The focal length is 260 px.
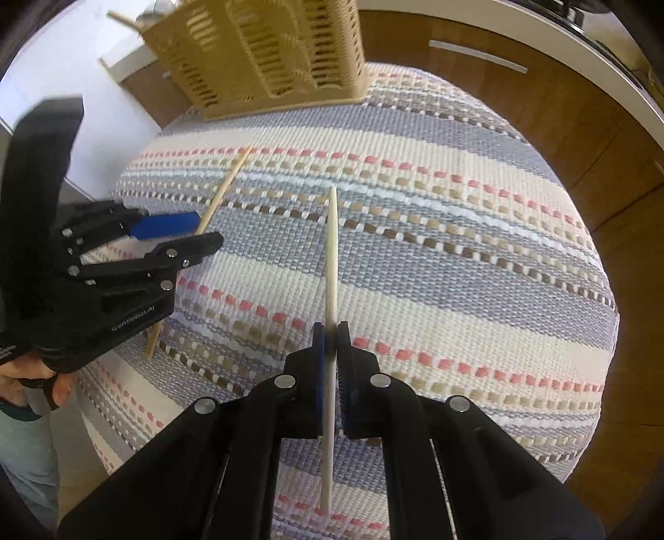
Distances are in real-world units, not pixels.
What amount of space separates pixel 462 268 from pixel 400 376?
0.073m

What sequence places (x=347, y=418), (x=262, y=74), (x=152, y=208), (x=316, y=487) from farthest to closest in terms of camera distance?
(x=152, y=208) → (x=262, y=74) → (x=316, y=487) → (x=347, y=418)

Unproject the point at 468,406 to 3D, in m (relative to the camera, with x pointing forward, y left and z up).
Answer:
(0.064, -0.044, -0.044)

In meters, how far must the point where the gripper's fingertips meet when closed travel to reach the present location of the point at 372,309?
0.030

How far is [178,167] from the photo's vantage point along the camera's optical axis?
0.216 meters

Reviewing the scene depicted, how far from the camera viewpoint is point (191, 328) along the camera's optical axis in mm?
160

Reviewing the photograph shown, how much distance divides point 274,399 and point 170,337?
0.139 metres

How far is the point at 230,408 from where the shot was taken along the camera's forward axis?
0.068 metres

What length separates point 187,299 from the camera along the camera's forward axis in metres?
0.167

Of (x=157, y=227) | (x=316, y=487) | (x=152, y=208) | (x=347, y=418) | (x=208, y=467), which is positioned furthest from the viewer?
(x=152, y=208)

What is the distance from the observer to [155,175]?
222 millimetres

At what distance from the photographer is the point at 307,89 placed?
19.0 cm

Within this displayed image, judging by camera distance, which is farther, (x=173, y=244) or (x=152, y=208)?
(x=152, y=208)

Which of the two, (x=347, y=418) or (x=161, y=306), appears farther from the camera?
(x=161, y=306)

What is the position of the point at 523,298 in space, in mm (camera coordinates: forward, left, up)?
(125, -121, -18)

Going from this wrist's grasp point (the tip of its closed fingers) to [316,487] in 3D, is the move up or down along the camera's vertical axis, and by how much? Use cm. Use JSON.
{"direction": "down", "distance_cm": 10.0}

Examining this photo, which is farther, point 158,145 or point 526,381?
point 158,145

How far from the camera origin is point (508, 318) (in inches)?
4.91

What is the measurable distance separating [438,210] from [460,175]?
36 millimetres

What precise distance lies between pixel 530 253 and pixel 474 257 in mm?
46

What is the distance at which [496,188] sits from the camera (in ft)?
0.481

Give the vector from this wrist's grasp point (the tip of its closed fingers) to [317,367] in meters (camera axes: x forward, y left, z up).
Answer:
(-0.041, 0.006, 0.001)

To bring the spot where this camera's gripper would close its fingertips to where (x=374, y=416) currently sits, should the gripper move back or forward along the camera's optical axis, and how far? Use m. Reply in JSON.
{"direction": "back", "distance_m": 0.062}

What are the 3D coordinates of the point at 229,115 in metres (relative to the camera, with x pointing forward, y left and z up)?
(0.225, 0.111, 0.169)

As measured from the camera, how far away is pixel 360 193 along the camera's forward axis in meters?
0.165

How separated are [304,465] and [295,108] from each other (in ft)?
0.939

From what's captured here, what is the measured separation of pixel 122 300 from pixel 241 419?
2.73 inches
